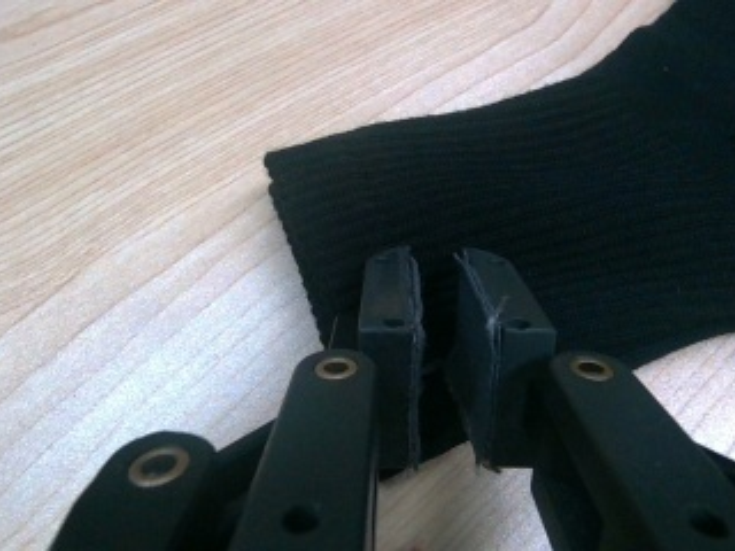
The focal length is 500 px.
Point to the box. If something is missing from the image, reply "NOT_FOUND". NOT_FOUND
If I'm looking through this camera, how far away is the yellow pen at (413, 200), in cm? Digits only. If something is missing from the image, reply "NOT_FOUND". NOT_FOUND
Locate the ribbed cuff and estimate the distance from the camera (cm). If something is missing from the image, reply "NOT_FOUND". (543, 242), 10.6 centimetres
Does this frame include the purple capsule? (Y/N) N
